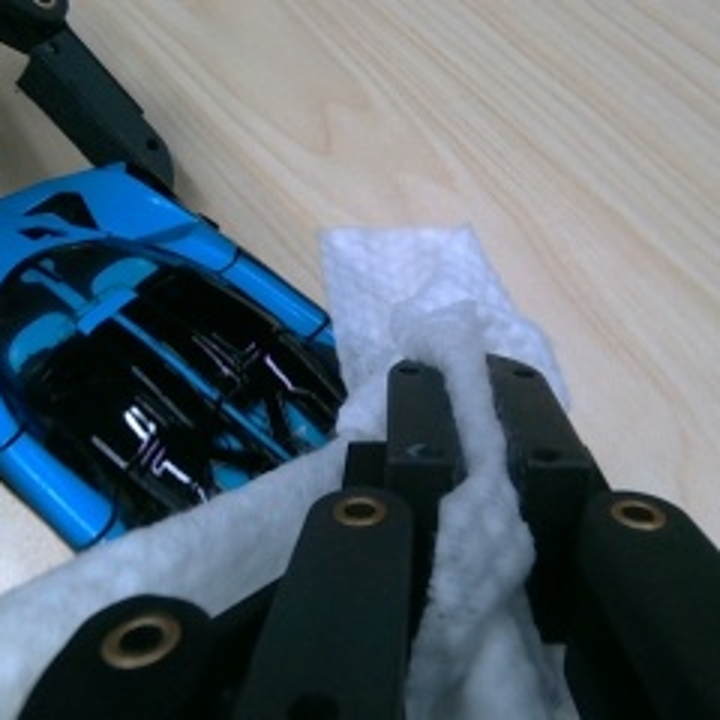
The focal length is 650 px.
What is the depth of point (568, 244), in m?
0.175
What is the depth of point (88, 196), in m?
0.146
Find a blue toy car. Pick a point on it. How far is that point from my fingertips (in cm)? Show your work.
Where the fingertips would meet: pixel (446, 397), depth ≈ 11.2 cm
Blue toy car: pixel (97, 346), depth ≈ 11.8 cm
Forward = object depth − fingertip depth = 11.8 − 11.2 = 0.6 cm
Right of the fingertips ≈ -6.3 cm
Down from the fingertips ≈ -0.9 cm
Straight-line distance = √(forward² + right² + down²) = √(0.6² + (-6.3)² + (-0.9)²) = 6.4 cm
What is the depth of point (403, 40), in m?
0.216
